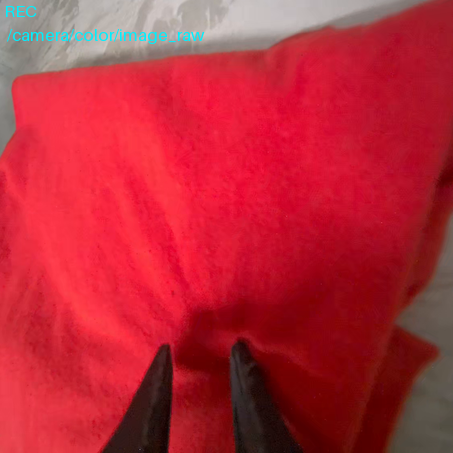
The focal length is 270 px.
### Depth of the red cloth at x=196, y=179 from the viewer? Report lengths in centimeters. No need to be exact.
10 centimeters

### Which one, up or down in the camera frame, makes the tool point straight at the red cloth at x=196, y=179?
Up

